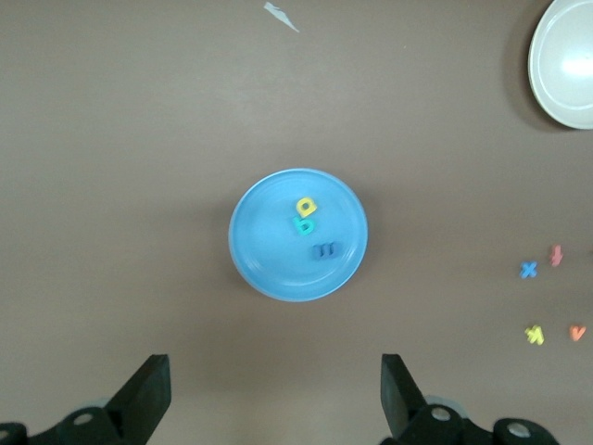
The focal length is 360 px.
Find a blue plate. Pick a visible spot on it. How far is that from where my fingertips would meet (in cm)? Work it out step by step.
Where the fingertips would meet: pixel (276, 362), depth: about 16.4 cm
Blue plate: pixel (299, 229), depth: about 52.4 cm
Ahead = object depth - fingertip depth = 52.4 - 16.4 = 36.0 cm
Right of the fingertips: about 1.1 cm
Down from the fingertips: about -5.8 cm
Total distance = sqrt(ahead^2 + right^2 + down^2) = sqrt(36.0^2 + 1.1^2 + (-5.8)^2) = 36.5 cm
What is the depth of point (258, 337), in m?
0.57
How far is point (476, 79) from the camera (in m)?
0.50
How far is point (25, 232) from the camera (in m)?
0.51
